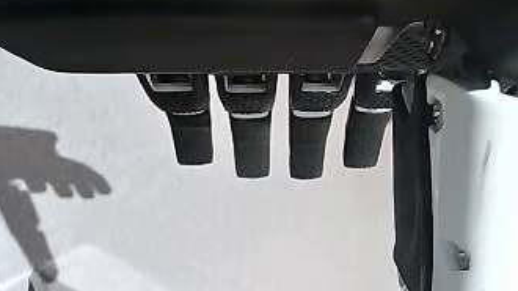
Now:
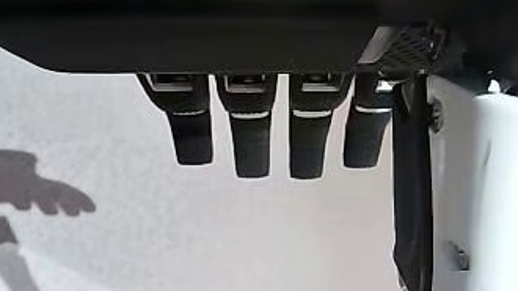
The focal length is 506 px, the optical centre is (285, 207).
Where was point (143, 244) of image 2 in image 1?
[200, 249]
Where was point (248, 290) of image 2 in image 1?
out of view
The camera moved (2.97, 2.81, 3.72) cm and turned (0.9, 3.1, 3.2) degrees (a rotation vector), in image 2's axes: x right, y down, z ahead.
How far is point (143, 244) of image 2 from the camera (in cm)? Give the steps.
Match in image 1: (200, 249)
Lens distortion: small
With the camera's turn undone = (200, 249) rotated by (-0.9, -3.1, -3.2) degrees = (174, 263)
Parallax in x = 174 - 143 = 31 px
Pixels from centre = 174 - 285 = -111 px
Depth = (focal length · move right - pixels from centre · move ahead) / parallax = (506 · 2.97 - (-111) · 3.72) / 31 = (1502.82 - (-412.92)) / 31 = 1915.74 / 31 = 61.8 cm
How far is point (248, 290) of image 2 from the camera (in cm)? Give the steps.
Match in image 1: out of view, so can't triangulate
Depth by eye ≈ 74.1 cm
